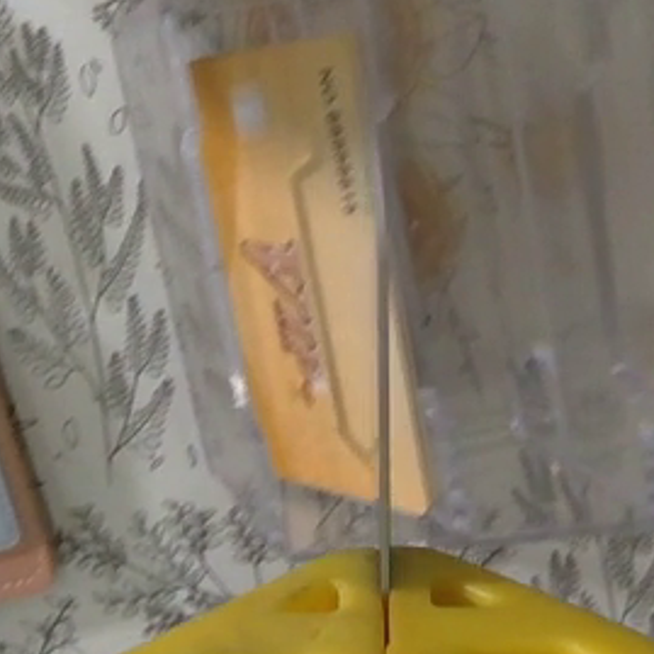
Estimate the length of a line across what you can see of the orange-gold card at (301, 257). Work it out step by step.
Real size ≈ 8.6 cm
Endpoints: (270, 47), (336, 494)
Size in pixels = √((336 - 270)² + (494 - 47)²) = 452 px
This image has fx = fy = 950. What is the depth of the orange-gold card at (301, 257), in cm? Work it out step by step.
Distance = focal length × real size / size in pixels = 950 × 8.6 / 452 = 18.1 cm
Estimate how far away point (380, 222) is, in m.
0.159
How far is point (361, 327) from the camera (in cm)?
16.9
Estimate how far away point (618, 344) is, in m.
0.209
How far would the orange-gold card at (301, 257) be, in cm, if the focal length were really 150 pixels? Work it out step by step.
Distance = focal length × real size / size in pixels = 150 × 8.6 / 452 = 2.9 cm
